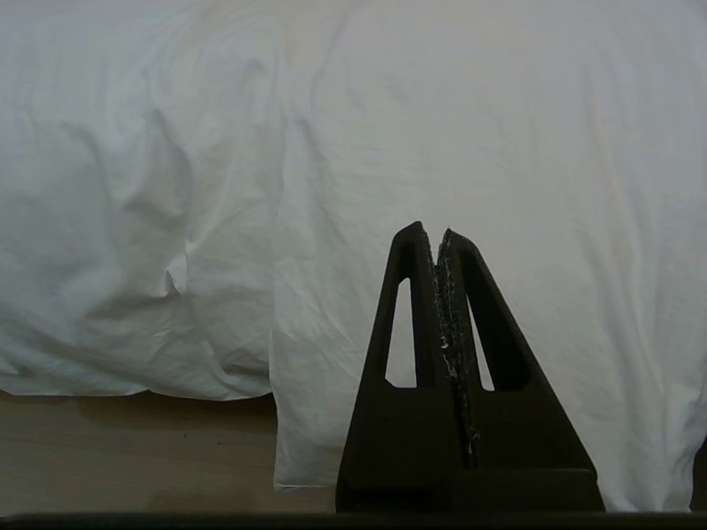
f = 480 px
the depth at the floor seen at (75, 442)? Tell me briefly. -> It's roughly 82.5cm from the lens.
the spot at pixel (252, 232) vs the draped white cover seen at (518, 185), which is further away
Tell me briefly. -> The spot at pixel (252, 232), I'd say.
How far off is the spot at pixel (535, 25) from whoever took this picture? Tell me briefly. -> Estimated at 37.3cm.
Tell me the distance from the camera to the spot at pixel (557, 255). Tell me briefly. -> Roughly 32.5cm from the viewpoint.
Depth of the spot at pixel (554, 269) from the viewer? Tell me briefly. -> It's roughly 32.4cm from the lens.
